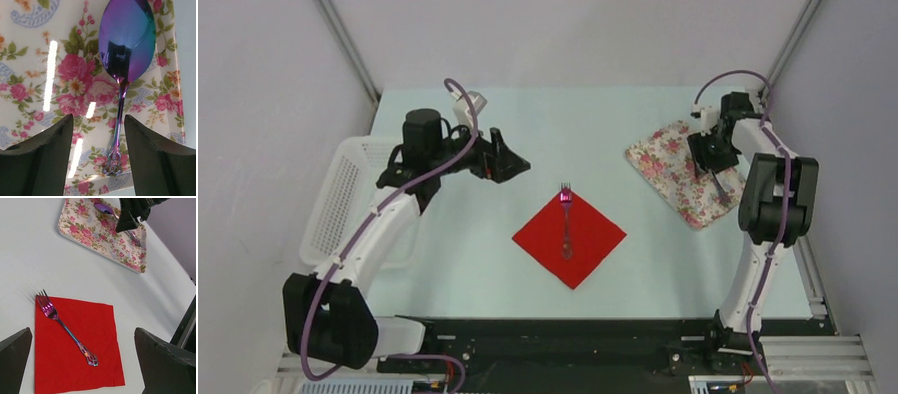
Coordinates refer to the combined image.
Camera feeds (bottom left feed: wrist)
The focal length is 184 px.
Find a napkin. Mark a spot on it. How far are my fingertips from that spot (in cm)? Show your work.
Where the fingertips would meet: at (82, 333), depth ≈ 14.9 cm
Napkin: at (73, 357), depth ≈ 39.0 cm
Forward = object depth - fingertip depth = 39.0 - 14.9 = 24.1 cm
Right of the fingertips ≈ -2.1 cm
Down from the fingertips ≈ 8.0 cm
Total distance = sqrt(forward^2 + right^2 + down^2) = sqrt(24.1^2 + (-2.1)^2 + 8.0^2) = 25.5 cm
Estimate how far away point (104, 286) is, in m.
0.491
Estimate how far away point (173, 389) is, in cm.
8.7
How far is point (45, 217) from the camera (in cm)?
47.0
